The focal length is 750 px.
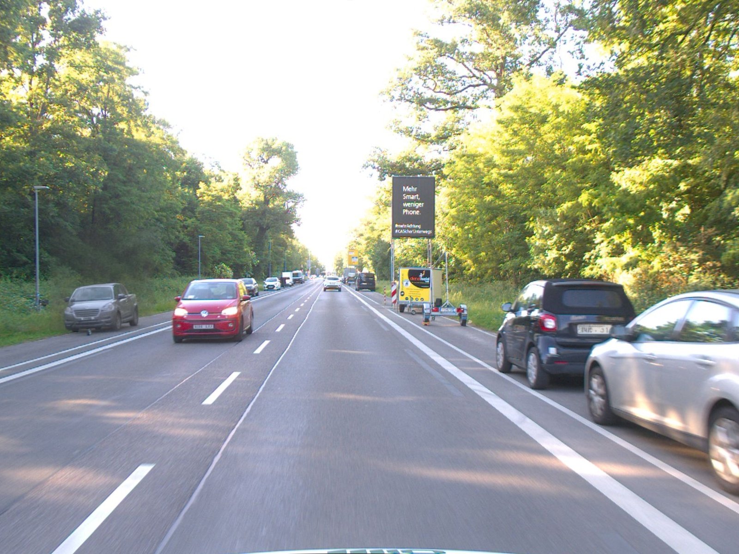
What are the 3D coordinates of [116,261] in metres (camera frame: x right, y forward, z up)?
(-7.48, 21.81, 0.45)

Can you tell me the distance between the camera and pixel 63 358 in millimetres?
14439

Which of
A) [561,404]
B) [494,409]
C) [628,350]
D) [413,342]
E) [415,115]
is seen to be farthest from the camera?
[415,115]

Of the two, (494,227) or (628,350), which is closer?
(628,350)

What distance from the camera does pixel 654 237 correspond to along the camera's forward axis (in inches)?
1007

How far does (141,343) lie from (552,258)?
19973 millimetres

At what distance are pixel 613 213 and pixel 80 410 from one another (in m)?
19.7

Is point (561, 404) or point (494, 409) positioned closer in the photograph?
point (494, 409)

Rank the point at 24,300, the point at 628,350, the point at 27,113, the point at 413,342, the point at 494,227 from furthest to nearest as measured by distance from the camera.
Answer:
the point at 494,227 → the point at 27,113 → the point at 24,300 → the point at 413,342 → the point at 628,350

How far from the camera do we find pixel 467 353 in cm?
1549

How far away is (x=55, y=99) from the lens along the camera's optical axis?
41177 millimetres

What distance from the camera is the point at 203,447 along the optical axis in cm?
663

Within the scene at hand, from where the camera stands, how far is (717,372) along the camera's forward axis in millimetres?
5944

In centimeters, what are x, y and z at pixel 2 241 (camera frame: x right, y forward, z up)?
(-2013, 4029, 188)

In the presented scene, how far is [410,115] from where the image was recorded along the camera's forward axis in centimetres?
5574

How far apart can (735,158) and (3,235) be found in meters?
36.1

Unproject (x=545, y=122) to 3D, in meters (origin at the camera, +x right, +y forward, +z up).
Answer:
(8.28, 35.34, 6.94)

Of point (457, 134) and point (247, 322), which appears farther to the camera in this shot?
point (457, 134)

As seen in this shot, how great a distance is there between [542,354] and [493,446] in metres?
4.09

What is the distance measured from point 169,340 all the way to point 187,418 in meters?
10.4

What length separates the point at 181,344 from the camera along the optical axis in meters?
16.8

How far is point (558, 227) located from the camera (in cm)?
3206

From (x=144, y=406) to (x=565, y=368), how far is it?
570cm
